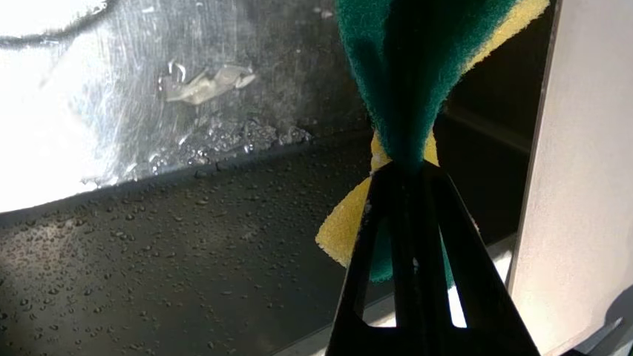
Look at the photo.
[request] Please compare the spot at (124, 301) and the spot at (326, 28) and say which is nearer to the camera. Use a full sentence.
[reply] The spot at (124, 301) and the spot at (326, 28) differ in depth, and the closer of them is the spot at (124, 301).
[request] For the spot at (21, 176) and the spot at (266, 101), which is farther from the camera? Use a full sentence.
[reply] Of the spot at (21, 176) and the spot at (266, 101), the one with the larger depth is the spot at (266, 101).
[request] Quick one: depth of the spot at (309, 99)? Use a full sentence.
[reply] In camera coordinates, the spot at (309, 99) has a depth of 44.7 centimeters.
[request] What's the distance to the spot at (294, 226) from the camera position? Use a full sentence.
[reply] The range from the camera to the spot at (294, 226) is 35.8 centimeters.
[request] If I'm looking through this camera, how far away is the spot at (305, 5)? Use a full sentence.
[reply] From the lens, the spot at (305, 5) is about 41.1 centimeters away.
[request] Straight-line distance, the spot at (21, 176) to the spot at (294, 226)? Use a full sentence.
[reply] A straight line from the spot at (21, 176) to the spot at (294, 226) would be 18.4 centimeters long.
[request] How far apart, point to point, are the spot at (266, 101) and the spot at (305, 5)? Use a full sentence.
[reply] The 3D distance between the spot at (266, 101) and the spot at (305, 5) comes to 8.6 centimeters.
